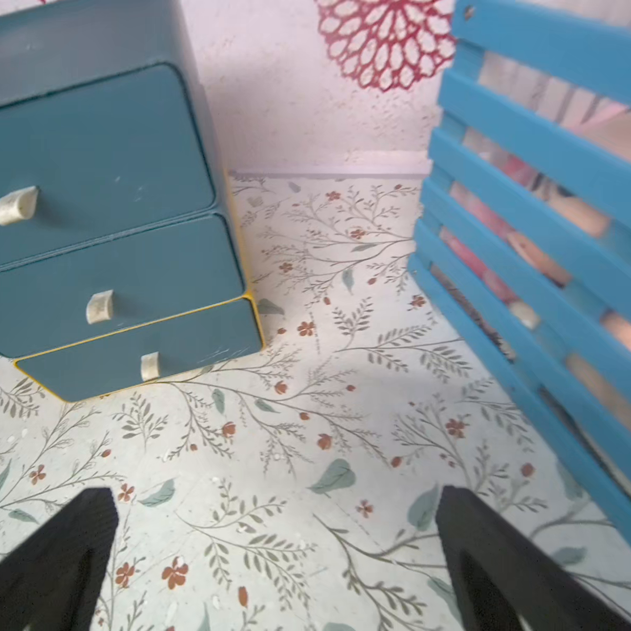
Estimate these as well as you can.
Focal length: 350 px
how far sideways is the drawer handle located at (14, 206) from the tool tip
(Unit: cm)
12.4 cm left
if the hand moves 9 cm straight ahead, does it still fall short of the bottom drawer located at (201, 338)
yes
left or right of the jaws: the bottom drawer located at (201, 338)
left
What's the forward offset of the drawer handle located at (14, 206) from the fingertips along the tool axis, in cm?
around 10.5 cm
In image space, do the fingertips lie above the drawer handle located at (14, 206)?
no
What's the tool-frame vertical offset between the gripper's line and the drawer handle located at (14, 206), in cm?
5.4 cm up
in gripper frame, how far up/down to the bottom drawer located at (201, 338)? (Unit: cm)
6.3 cm down
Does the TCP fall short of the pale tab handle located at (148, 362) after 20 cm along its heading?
no
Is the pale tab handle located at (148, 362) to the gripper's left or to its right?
left
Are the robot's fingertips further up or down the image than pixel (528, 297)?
down
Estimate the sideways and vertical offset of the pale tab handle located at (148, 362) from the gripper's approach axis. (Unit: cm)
10.4 cm left / 7.5 cm down
